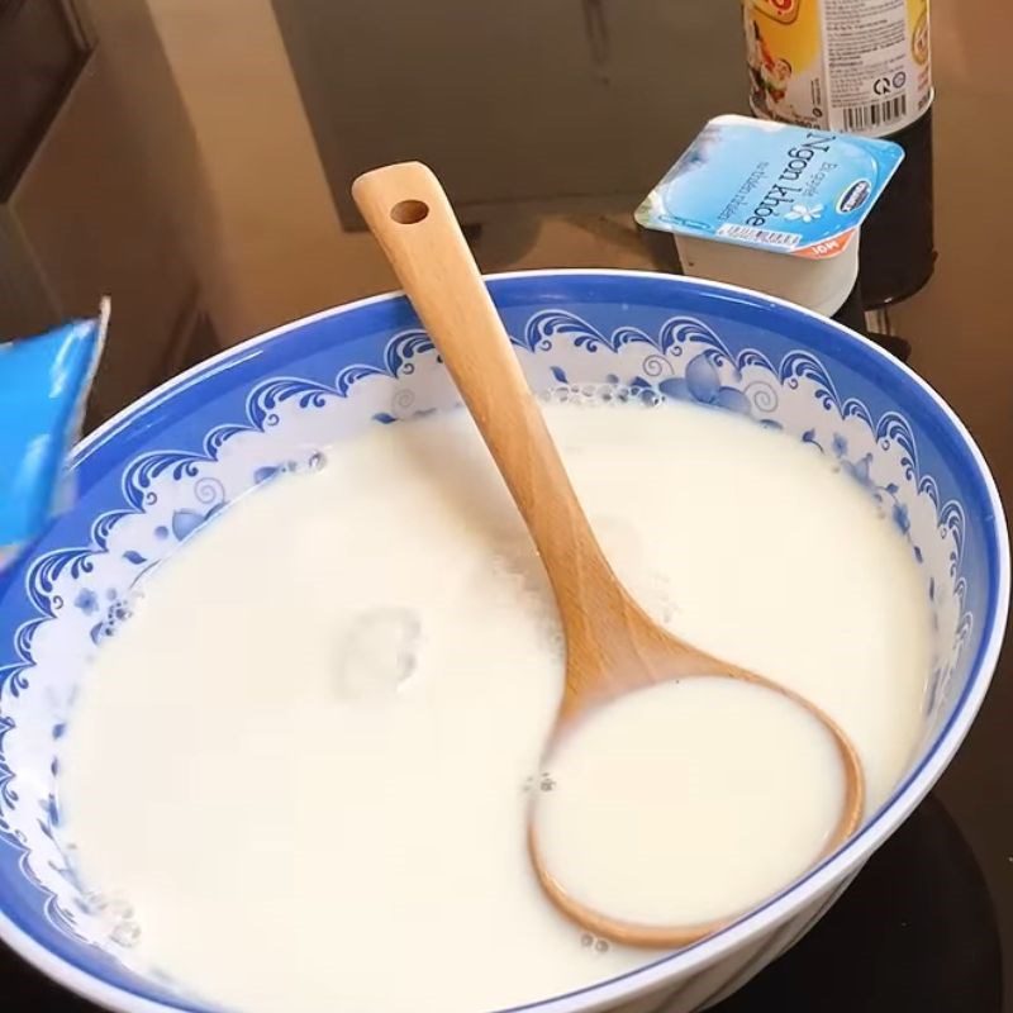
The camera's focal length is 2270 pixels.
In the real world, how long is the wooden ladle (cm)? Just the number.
22.8
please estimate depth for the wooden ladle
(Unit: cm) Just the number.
62.2
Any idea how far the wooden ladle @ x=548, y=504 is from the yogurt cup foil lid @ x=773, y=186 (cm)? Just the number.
13.6
